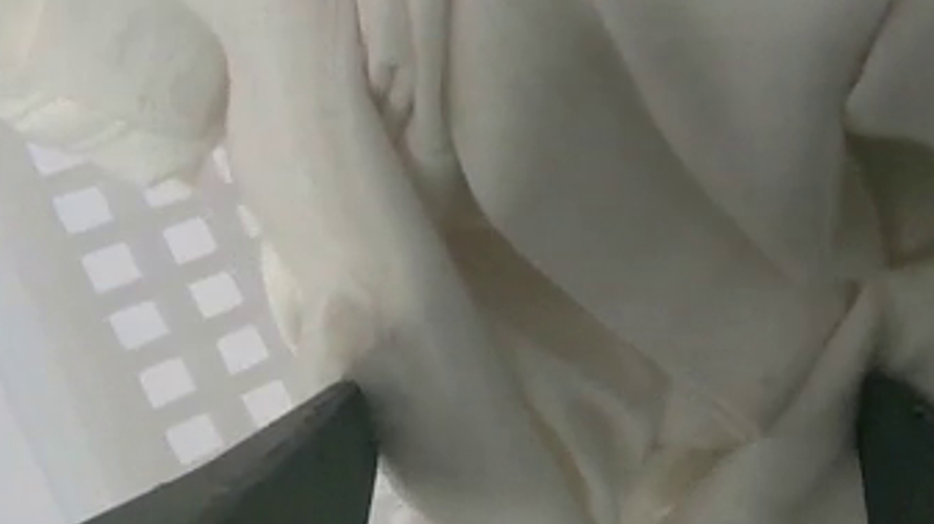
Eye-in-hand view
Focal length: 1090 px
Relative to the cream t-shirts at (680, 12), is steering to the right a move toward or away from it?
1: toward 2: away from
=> 1
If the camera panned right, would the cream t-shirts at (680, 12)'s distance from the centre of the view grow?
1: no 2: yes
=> 1
